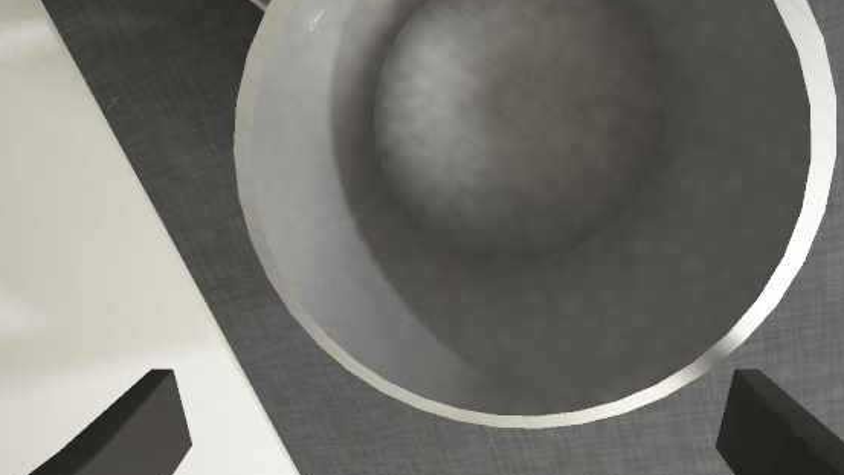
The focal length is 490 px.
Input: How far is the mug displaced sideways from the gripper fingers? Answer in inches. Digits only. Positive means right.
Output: 0.9
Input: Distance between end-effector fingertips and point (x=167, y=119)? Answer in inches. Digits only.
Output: 5.6
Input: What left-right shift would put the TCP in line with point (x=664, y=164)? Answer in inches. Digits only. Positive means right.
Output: 2.3
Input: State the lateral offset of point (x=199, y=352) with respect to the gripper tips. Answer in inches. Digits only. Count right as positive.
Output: -4.2
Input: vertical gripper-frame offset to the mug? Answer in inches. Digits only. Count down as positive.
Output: -1.6
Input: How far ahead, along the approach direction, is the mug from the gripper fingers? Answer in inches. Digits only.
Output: 2.9
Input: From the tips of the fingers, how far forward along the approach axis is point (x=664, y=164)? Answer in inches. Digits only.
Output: 2.4
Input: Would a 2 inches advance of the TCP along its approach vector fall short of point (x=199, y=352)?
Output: Yes.
